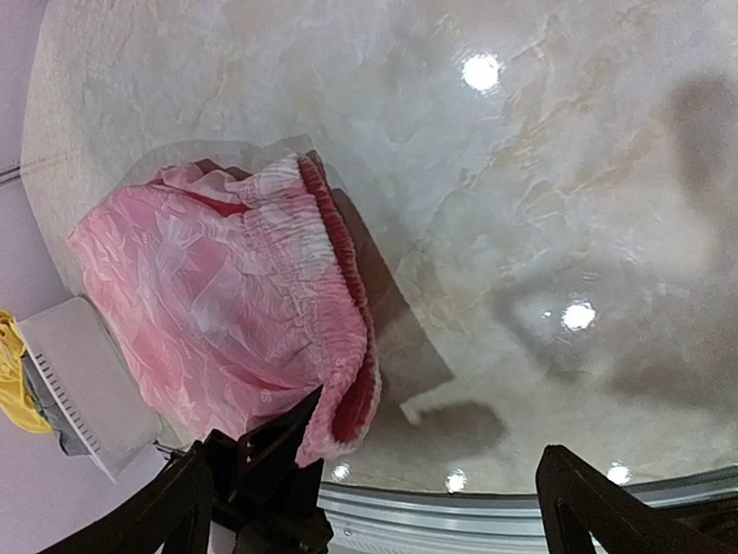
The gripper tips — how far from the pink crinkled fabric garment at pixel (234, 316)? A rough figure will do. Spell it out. Twenty centimetres.
